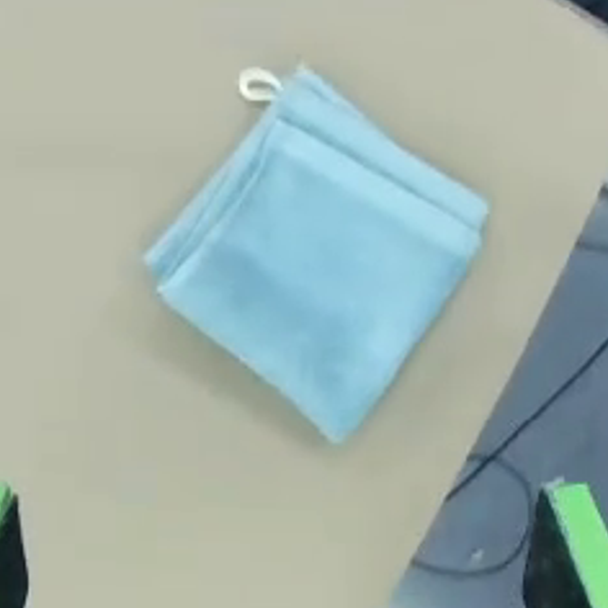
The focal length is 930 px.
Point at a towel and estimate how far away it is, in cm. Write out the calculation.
Location: (318, 253)
Edges: (238, 358), (405, 152)
Span in pixels = √((405 - 238)² + (358 - 152)²) = 265 px
True span ≈ 17.8 cm
Depth = focal length × true span / span in pixels = 930 × 17.8 / 265 = 62.5 cm
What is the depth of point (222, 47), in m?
0.642
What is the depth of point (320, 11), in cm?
65.2
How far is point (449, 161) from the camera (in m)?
0.649
